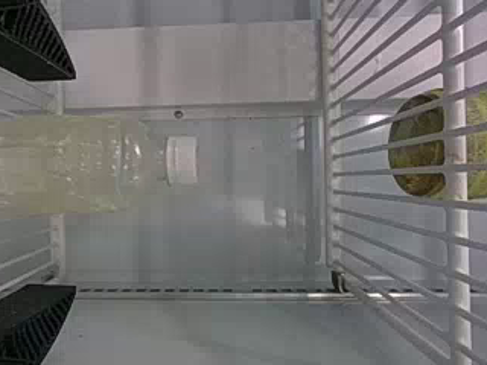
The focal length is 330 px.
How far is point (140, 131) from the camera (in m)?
0.205
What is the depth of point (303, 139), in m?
0.356
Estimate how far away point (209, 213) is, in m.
0.356
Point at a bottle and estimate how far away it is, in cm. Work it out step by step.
Position in the image: (49, 163)
Edge pixels: (67, 116), (71, 212)
Size in pixels = √((71 - 67)² + (212 - 116)²) = 96 px
Physical size ≈ 5.9 cm
Depth = focal length × physical size / size in pixels = 330 × 5.9 / 96 = 20.3 cm
